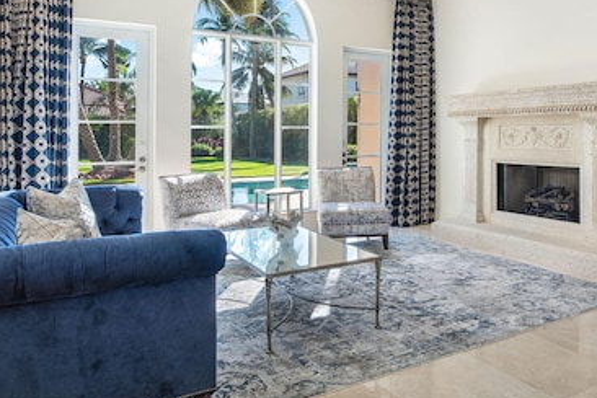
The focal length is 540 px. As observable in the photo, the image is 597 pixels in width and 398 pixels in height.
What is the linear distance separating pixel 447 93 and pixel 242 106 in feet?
8.23

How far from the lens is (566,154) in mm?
4788

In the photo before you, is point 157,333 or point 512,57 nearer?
point 157,333

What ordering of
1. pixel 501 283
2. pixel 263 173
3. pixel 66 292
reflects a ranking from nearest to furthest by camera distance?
pixel 66 292
pixel 501 283
pixel 263 173

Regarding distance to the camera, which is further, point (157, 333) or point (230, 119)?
point (230, 119)

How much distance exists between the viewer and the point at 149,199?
5460mm

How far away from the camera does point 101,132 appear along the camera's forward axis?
17.4ft

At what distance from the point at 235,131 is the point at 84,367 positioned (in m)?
4.03

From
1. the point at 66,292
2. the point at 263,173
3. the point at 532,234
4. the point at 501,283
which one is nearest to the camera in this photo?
the point at 66,292

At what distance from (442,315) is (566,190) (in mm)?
2391

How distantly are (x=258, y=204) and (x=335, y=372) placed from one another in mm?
3529

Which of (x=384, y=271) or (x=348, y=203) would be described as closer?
(x=384, y=271)

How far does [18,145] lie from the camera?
4814 mm

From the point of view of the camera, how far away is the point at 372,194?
5768 mm

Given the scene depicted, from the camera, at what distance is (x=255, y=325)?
3433 millimetres

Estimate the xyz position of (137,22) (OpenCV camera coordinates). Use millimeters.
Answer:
(-1496, -1680, 5228)

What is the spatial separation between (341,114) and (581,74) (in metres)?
2.64

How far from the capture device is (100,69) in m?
5.28

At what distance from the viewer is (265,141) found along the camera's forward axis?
6.11m

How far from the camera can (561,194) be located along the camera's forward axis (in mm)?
5014

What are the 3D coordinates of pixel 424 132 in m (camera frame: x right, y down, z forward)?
(1.59, -0.83, 6.62)

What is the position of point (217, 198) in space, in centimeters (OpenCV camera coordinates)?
(-72, -2, 514)

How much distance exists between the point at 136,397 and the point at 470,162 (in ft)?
14.8
